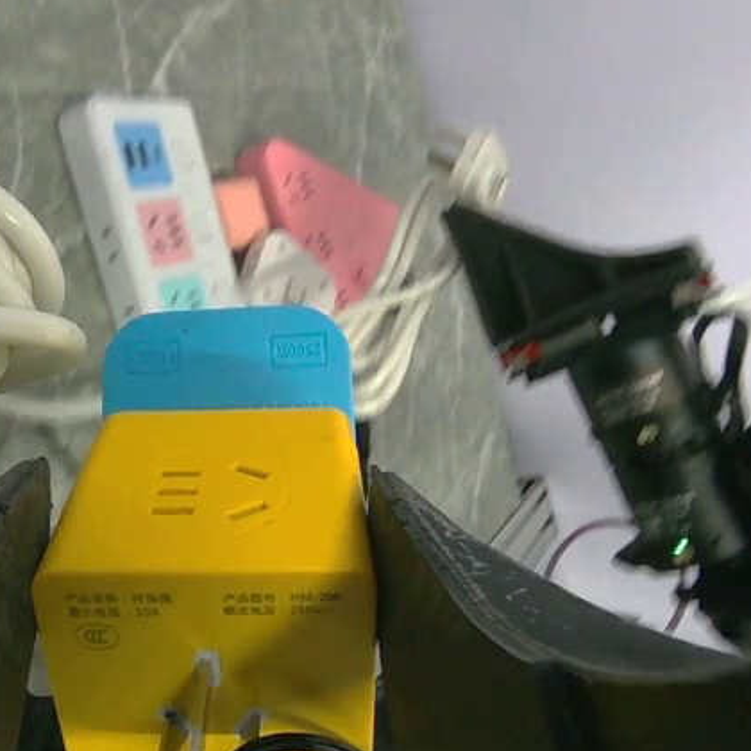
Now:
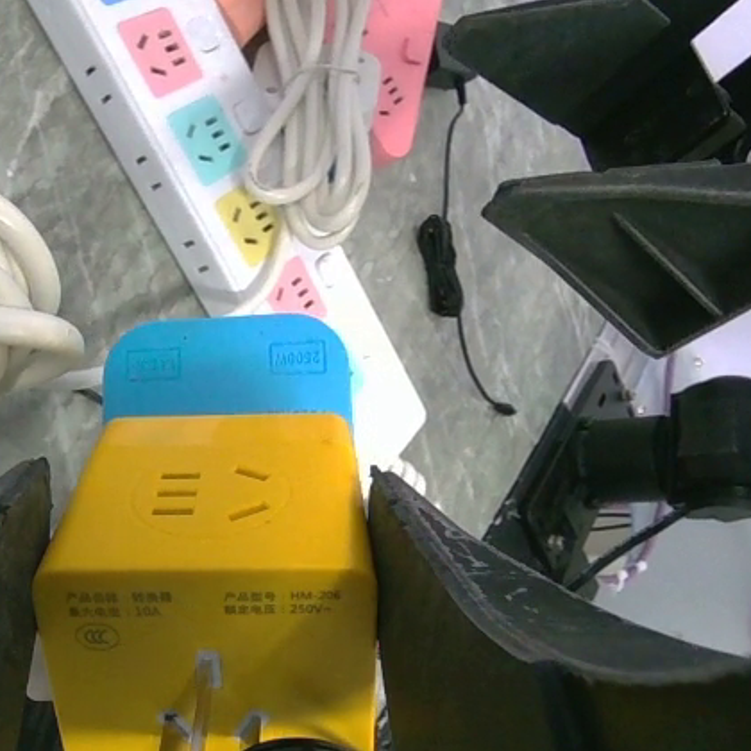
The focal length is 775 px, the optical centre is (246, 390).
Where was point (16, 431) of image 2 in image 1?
out of view
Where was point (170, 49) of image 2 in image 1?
[174, 230]
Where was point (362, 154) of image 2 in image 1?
hidden
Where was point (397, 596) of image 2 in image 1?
on the gripper
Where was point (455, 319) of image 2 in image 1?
hidden
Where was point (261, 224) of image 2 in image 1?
hidden
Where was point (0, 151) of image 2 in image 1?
hidden
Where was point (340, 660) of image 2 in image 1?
moved
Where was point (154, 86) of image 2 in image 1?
[154, 256]
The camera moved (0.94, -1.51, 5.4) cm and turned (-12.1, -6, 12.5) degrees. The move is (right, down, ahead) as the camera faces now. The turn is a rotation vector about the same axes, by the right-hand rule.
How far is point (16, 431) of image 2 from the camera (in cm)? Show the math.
Match in image 1: out of view, so can't triangulate
Depth by eye ~ 30.3 cm
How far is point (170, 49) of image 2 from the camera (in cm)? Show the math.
Match in image 1: (174, 230)
Lens distortion: small
With the camera's turn undone = (174, 230) rotated by (12.1, 6, -12.5) degrees = (199, 64)
Disparity in x = 199 - 170 = 29 px
Pixels from centre = 199 - 246 = -47 px
Depth = (focal length * move right - pixels from centre * move ahead) / disparity = (775 * 0.94 - (-47) * 5.4) / 29 = (728.5 - (-253.8)) / 29 = 982.3 / 29 = 33.9 cm
